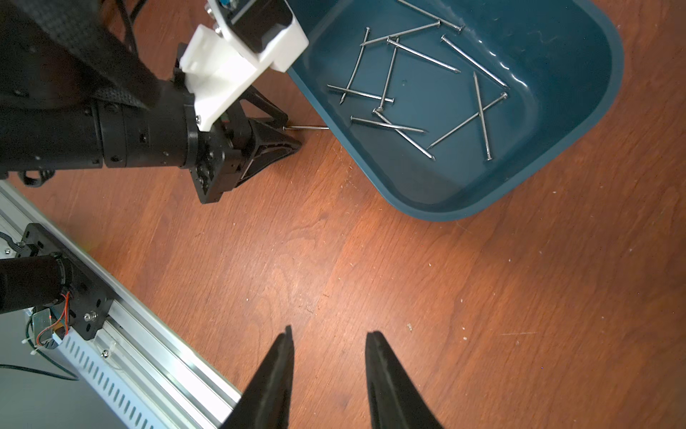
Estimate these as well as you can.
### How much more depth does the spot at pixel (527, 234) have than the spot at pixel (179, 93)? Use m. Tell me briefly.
0.039 metres.

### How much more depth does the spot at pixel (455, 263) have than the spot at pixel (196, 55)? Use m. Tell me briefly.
0.070 metres.

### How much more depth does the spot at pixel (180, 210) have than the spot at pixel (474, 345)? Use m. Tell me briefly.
0.089 metres.

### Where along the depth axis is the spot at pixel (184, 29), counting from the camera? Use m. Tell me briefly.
About 0.315 metres from the camera.

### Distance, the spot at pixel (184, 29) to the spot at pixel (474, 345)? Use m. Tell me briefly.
approx 0.472 metres

